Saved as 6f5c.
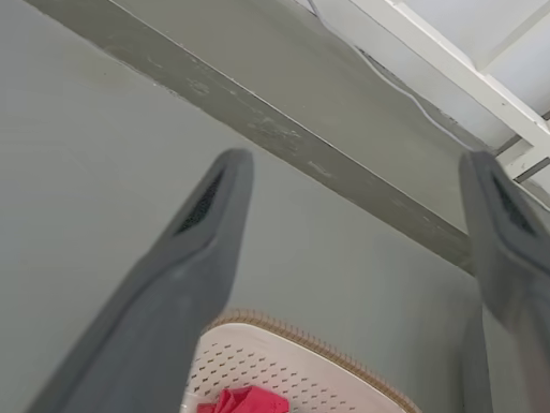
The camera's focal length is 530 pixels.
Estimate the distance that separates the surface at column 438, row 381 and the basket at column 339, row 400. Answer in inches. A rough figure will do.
about 11 inches

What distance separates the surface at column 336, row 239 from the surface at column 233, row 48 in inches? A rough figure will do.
about 12 inches

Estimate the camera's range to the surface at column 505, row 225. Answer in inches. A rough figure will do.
about 3 inches

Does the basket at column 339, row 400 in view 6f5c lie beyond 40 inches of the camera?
no

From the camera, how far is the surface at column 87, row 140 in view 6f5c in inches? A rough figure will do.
about 25 inches

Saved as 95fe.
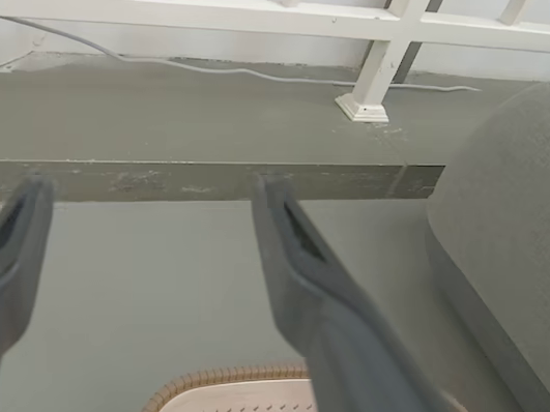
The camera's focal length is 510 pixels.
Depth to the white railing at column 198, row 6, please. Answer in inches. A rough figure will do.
about 27 inches

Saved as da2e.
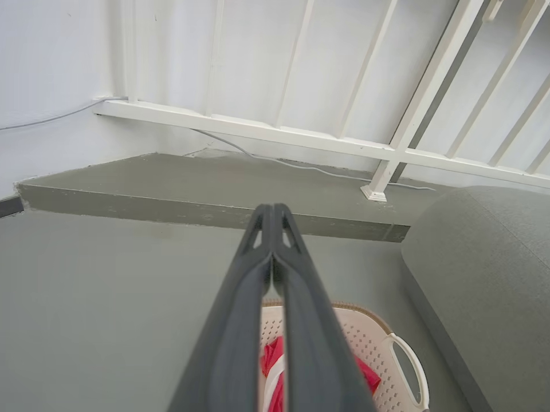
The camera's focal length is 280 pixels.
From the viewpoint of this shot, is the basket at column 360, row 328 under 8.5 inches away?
no

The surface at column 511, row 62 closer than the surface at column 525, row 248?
no

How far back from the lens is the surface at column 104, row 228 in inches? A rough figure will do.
about 26 inches

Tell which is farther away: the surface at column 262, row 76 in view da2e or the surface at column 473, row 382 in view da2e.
the surface at column 262, row 76 in view da2e

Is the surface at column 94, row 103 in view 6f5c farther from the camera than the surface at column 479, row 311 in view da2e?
yes

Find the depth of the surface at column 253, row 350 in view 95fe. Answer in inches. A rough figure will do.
about 24 inches

